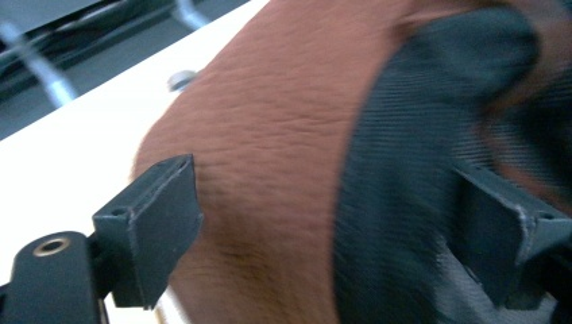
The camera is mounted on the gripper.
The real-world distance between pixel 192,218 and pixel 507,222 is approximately 8.5 centimeters.
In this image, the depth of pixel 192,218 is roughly 9.3 centimeters.
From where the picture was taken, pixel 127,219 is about 6.2 centimeters away.
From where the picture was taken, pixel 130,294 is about 6.8 centimeters away.
